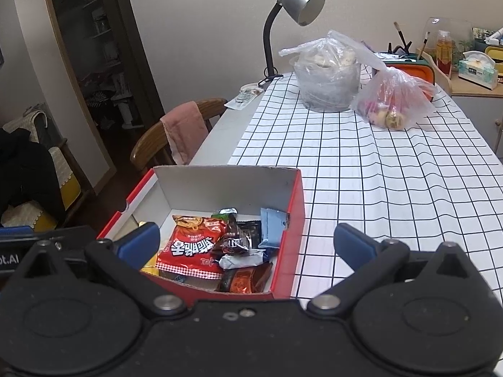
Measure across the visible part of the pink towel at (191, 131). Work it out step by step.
Actual size ≈ 14.7 cm
Opposite edges: (167, 139), (205, 127)
Size in pixels = sqrt((205 - 167)^2 + (139 - 127)^2) = 40 px
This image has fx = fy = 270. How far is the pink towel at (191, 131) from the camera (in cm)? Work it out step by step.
Distance from the camera = focal length * actual size / size in pixels = 270 * 14.7 / 40 = 99.2 cm
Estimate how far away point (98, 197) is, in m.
1.94
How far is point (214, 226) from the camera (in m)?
0.41
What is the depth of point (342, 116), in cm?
73.4
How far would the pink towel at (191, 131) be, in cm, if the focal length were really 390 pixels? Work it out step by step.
Distance from the camera = focal length * actual size / size in pixels = 390 * 14.7 / 40 = 143.3 cm
